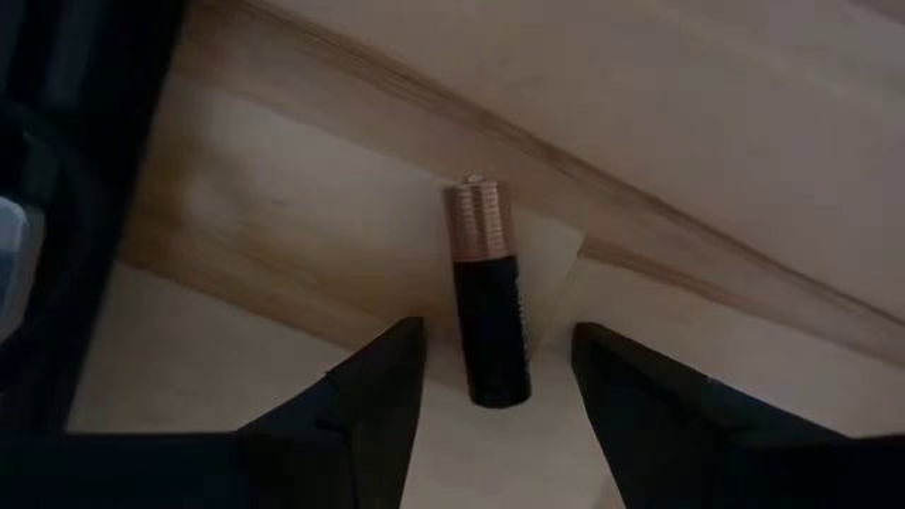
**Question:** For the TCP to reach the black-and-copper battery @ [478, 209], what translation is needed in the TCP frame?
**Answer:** Left: 0.5 cm; up: 3.2 cm; back: 0.1 cm.

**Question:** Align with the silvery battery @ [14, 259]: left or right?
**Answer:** Left.

